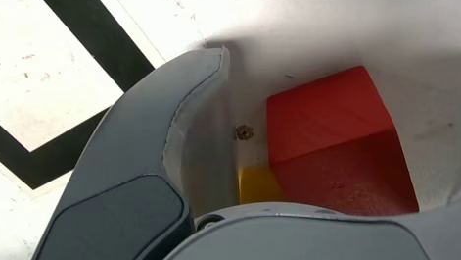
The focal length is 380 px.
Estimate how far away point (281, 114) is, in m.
0.138
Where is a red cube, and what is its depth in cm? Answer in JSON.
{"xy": [336, 140], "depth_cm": 11.6}
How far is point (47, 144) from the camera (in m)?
0.176
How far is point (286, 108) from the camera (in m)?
0.141
